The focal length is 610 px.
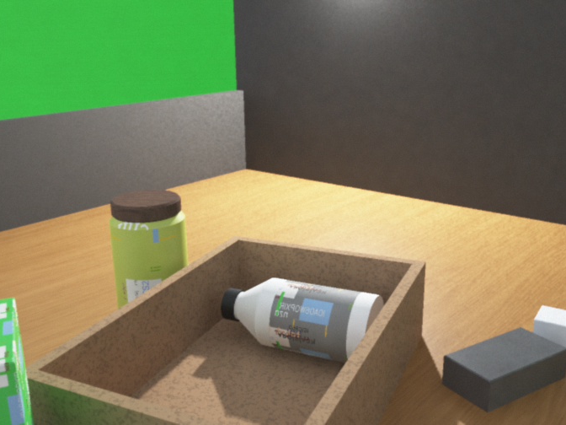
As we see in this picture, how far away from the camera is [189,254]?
0.813m

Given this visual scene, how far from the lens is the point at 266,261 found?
2.065 ft

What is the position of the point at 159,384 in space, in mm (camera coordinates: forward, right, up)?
(505, -103, -144)

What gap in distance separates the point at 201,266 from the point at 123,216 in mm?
88

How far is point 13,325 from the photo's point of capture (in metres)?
0.321

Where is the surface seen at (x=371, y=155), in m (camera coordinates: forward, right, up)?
(1.096, 0.157, 0.101)

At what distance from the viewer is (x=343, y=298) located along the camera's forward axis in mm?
521

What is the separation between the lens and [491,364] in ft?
1.598

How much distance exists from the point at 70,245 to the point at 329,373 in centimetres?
48.3

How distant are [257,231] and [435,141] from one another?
13.29 inches

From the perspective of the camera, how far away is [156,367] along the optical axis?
51.9 cm

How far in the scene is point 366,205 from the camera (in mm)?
1026

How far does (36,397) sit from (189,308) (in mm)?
192

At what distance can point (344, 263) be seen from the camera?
1.948 ft

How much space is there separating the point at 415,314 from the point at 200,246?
37.4 centimetres

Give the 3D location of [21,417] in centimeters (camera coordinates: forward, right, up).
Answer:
(29.4, -12.8, -10.1)

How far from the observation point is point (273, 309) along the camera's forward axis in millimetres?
532
